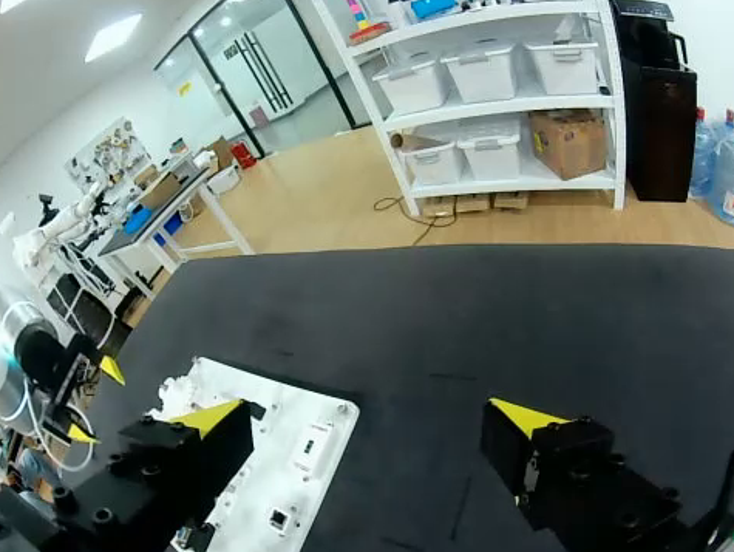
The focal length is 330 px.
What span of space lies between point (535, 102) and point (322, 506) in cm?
137.9

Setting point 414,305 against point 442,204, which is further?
point 442,204

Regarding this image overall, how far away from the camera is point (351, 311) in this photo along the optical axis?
0.398 meters

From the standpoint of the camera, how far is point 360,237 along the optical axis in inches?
68.35

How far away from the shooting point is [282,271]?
1.742 ft

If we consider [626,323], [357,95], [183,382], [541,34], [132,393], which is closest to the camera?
[626,323]

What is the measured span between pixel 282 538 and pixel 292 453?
87 mm

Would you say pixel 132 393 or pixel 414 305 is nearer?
pixel 414 305

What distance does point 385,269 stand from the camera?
427mm

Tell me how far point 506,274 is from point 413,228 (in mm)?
1307

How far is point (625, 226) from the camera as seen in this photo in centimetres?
107.4

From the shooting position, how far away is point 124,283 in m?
2.774

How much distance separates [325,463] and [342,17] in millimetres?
1689

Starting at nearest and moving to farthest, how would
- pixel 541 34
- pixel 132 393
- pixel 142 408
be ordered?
pixel 142 408 → pixel 132 393 → pixel 541 34

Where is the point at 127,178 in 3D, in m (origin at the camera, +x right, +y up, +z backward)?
(-2.731, 1.142, -2.873)

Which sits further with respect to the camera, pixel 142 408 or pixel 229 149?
pixel 229 149

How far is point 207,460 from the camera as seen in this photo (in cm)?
7.0

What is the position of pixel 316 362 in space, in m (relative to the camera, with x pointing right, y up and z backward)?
(-0.059, -0.099, -0.364)

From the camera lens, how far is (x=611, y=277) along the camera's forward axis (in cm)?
27.0

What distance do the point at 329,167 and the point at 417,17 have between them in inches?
63.80

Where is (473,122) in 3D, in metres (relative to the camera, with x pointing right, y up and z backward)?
(0.502, 0.743, -1.393)

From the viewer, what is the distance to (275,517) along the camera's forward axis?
0.735 ft

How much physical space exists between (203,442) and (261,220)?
2508 millimetres
